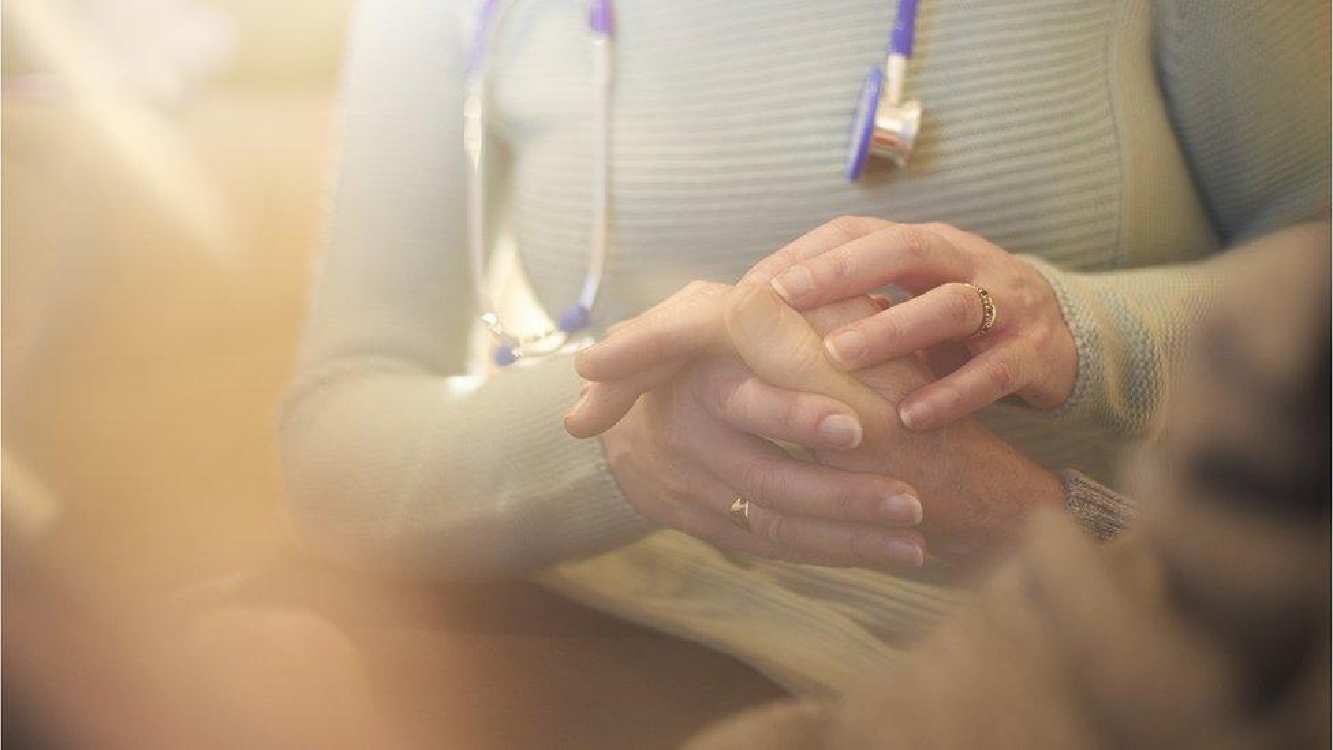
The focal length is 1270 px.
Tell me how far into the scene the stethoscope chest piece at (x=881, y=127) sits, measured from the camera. The depth is 20 inches.
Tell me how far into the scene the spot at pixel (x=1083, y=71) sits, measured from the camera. The depth is 21 inches.
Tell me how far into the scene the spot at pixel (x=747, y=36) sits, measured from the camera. The depth is 22 inches.
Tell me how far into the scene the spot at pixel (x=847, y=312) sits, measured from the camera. The depth is 17 inches.
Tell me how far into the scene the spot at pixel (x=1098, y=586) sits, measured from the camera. The depth is 15 inches.
